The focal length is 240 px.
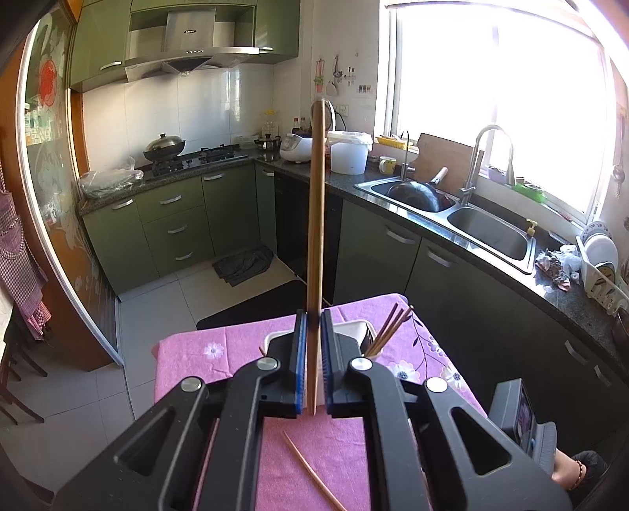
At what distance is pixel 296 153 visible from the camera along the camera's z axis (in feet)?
4.40

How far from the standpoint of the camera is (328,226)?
1.19 meters

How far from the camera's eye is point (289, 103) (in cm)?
176.1

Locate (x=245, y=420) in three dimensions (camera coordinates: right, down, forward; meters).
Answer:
(-0.018, 0.045, 0.054)

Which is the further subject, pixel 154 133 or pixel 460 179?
pixel 154 133

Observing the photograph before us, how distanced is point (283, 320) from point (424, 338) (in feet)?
1.05

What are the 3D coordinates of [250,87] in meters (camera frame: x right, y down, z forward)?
(-0.549, -1.533, 1.728)

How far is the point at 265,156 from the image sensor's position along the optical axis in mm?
1594

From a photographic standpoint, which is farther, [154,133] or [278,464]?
[154,133]

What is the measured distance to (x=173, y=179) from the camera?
4.219ft

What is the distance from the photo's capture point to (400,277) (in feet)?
3.02

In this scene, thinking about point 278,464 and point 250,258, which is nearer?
point 278,464

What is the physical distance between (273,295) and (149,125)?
1660 millimetres

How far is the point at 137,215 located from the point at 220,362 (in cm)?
133.1

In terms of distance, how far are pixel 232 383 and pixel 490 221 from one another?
1185 mm

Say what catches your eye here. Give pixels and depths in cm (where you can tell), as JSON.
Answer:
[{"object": "double sink", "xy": [452, 212], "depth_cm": 86.0}, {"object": "white utensil holder", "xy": [352, 330]}, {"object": "long wooden utensil handle", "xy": [317, 220]}]

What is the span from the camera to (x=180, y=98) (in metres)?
1.42

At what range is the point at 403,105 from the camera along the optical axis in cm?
126.1
